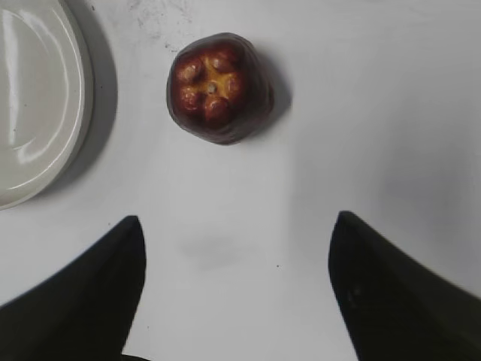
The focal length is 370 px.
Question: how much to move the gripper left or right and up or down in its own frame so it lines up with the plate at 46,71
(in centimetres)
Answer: 14.6 cm to the left, 2.1 cm up

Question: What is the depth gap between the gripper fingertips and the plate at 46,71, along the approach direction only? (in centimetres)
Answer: 19.8 cm

